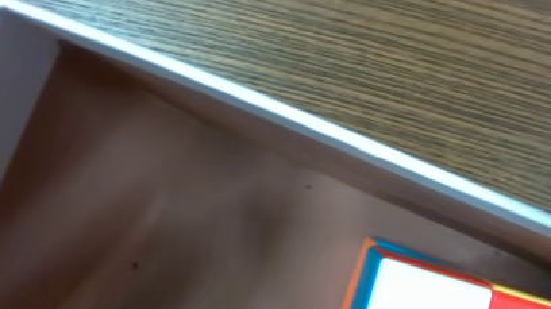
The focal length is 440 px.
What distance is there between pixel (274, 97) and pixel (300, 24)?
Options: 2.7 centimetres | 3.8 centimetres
2.7 centimetres

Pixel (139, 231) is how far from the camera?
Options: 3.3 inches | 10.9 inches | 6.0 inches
6.0 inches

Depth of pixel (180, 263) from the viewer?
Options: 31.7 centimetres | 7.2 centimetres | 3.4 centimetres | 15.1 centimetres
15.1 centimetres

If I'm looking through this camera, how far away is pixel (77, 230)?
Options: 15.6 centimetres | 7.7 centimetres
15.6 centimetres

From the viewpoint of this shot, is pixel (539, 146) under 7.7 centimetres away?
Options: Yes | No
No

